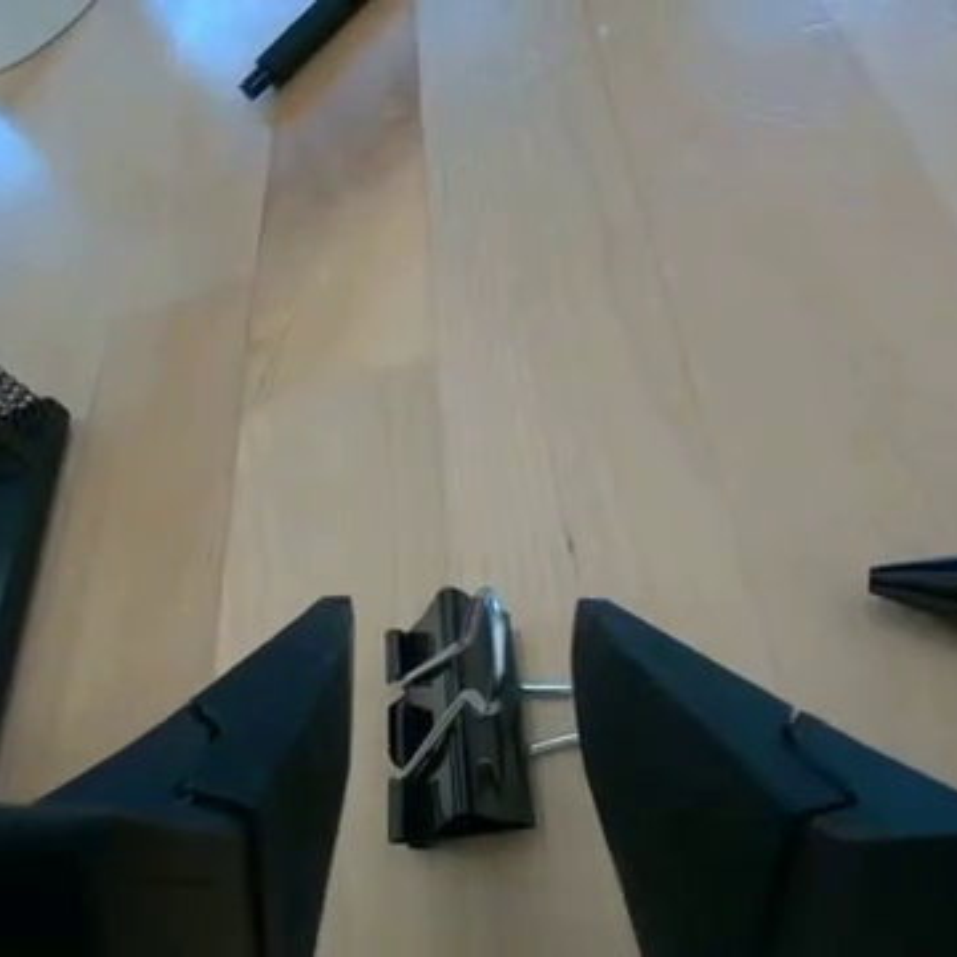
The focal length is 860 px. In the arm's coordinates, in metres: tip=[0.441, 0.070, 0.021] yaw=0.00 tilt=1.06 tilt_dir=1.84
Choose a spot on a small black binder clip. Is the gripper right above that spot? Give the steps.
Small black binder clip: pixel (458, 724)
Where the gripper would land: (517, 696)
Error right in the image ≈ -0.008 m
Error up in the image ≈ -0.004 m
Image right, in the arm's axes = (cos(yaw), sin(yaw)) = (cos(0.00), sin(0.00)) = (1.000, 0.000)
Image up, in the arm's axes = (-sin(yaw), cos(yaw)) = (0.000, 1.000)
Move = error right × image right + error up × image up = -0.008 × (1.000, 0.000) + (-0.004) × (0.000, 1.000) = (-0.008, -0.004) m
Goal = tip + move = (0.441, 0.070) + (-0.008, -0.004) = (0.433, 0.066) m
Distance to move = √((-0.008)² + (-0.004)²) = 0.009 m
Lined up (within 0.02 m)? 0.009 < 0.02, so yes
